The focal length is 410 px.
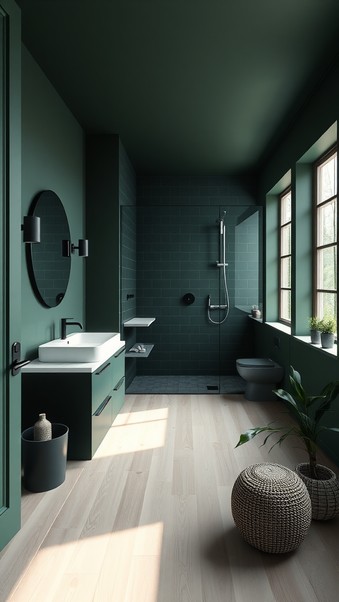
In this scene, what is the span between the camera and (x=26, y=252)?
2.96 m

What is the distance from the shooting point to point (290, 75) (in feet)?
10.4

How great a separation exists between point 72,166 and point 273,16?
223 cm

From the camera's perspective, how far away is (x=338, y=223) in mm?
2850

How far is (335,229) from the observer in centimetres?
346

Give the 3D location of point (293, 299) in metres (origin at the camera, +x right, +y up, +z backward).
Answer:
(1.22, 0.01, -4.02)

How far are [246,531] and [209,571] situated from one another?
9.5 inches

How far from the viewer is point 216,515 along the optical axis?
7.30 feet

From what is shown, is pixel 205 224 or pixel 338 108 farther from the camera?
pixel 205 224

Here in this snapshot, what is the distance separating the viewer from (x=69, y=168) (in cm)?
389

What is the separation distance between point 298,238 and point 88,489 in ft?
9.39

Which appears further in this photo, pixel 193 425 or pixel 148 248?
pixel 148 248

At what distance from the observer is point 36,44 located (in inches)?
112

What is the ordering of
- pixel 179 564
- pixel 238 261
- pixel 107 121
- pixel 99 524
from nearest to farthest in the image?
pixel 179 564, pixel 99 524, pixel 107 121, pixel 238 261

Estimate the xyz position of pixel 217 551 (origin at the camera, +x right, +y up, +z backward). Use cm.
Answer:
(22, -117, -191)

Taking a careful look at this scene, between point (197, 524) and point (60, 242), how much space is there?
2433 millimetres

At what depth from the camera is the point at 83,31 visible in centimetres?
268

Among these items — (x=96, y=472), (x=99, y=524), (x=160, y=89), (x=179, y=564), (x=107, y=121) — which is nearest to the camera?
(x=179, y=564)

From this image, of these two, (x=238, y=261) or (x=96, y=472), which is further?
(x=238, y=261)

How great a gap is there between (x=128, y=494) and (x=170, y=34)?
116 inches

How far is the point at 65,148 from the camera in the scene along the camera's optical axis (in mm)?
3768

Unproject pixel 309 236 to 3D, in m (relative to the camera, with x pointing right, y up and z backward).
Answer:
(1.35, 0.63, -3.92)

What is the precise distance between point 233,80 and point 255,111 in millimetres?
660
